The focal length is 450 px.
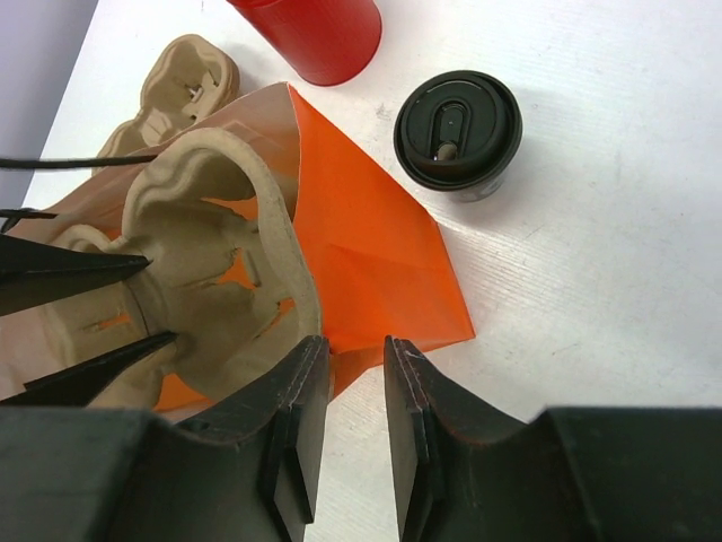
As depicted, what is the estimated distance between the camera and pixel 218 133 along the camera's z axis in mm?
159

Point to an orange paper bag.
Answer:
[372,248]

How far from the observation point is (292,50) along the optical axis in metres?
0.408

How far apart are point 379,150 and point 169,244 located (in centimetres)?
27.5

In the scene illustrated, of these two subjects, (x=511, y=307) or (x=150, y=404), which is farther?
(x=511, y=307)

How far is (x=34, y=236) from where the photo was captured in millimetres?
221

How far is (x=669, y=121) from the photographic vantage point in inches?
13.76

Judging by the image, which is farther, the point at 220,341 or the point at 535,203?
the point at 535,203

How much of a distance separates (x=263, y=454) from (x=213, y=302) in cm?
16.3

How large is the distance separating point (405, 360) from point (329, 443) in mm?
344

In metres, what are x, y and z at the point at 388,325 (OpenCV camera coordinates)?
(0.014, 0.026, 0.205)

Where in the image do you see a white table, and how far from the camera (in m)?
(587, 226), 0.363 m

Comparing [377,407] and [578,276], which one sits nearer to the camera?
[578,276]

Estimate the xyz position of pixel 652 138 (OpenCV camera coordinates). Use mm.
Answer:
(236, -105, 353)

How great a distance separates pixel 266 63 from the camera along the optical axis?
50.2 centimetres

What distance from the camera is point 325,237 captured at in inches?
7.09

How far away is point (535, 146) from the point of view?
385mm

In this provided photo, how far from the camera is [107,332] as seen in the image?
262 mm

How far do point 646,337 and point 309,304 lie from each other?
0.998 feet
